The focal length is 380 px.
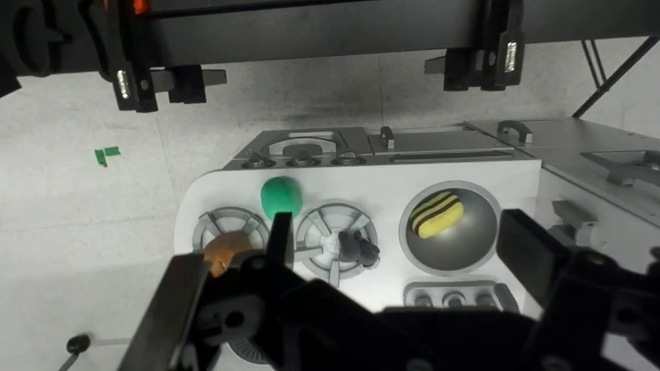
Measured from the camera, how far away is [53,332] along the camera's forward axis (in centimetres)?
123.6

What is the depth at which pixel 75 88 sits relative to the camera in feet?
3.329

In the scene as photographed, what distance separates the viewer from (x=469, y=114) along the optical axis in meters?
1.016

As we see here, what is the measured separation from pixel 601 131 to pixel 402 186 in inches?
17.00

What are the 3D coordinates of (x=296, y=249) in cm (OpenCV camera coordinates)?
(-6.1, 10.2, 62.4)

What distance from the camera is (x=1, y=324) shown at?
1.235 metres

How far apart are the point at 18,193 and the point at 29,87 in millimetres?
316

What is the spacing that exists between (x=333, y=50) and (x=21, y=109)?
101.7 cm

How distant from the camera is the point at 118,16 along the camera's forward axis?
41.5 cm

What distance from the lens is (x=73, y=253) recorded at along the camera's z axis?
1152 mm

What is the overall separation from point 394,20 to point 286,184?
10.45 inches

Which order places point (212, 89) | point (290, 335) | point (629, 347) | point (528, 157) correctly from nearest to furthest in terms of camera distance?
1. point (290, 335)
2. point (629, 347)
3. point (528, 157)
4. point (212, 89)

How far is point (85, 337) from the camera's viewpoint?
1238 mm

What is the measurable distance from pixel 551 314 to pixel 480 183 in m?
0.544

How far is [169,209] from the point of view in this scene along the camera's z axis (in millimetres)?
1104

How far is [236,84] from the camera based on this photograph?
1.021 m

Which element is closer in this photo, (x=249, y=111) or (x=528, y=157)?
(x=528, y=157)

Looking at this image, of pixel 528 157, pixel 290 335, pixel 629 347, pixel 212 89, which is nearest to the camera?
pixel 290 335

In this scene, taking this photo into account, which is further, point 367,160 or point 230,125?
point 230,125

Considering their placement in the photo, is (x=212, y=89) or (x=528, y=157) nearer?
(x=528, y=157)

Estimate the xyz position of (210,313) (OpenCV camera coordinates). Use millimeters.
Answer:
(-34, 35, 104)

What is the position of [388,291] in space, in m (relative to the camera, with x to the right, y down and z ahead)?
(0.096, 0.184, 0.662)

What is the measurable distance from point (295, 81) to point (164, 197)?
0.503 meters
